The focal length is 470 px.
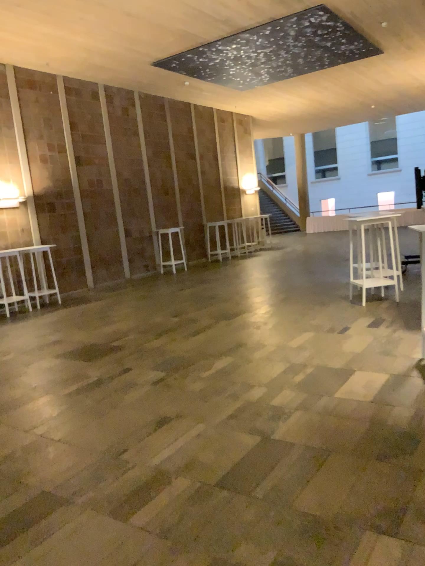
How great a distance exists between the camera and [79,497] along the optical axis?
259cm

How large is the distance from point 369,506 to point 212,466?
0.90 m

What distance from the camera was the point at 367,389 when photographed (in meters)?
3.62

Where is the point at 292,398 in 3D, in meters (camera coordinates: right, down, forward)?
(0.61, 0.92, 3.61)

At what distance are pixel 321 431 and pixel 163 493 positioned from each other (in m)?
1.10

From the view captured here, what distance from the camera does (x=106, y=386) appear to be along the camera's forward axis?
4.24m

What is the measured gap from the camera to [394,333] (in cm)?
488

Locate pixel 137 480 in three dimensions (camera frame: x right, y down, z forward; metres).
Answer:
(-0.42, 1.16, 2.70)

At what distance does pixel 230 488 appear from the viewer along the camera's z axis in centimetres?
253

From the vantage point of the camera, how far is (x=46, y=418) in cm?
371

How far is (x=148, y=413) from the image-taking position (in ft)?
11.8

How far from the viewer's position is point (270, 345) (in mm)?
4934

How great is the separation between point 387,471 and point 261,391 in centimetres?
135

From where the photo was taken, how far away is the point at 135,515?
2393 mm

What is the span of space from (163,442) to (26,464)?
34.4 inches

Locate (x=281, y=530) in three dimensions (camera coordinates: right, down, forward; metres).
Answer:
(0.32, 1.16, 2.17)
